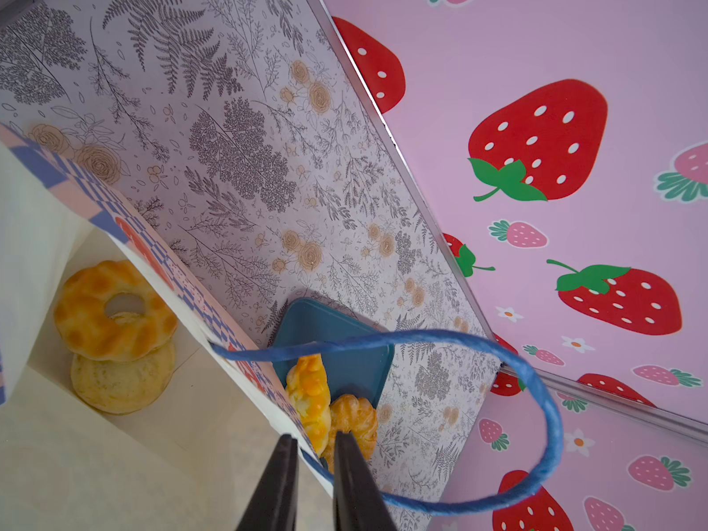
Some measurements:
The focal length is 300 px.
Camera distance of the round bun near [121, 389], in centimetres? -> Approximately 25.5 centimetres
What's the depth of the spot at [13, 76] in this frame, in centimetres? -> Approximately 23.7 centimetres
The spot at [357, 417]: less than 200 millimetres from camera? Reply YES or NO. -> NO
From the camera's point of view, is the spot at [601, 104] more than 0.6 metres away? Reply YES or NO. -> NO
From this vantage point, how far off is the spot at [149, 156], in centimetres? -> Approximately 30.7 centimetres
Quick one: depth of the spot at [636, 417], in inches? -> Approximately 29.0 inches
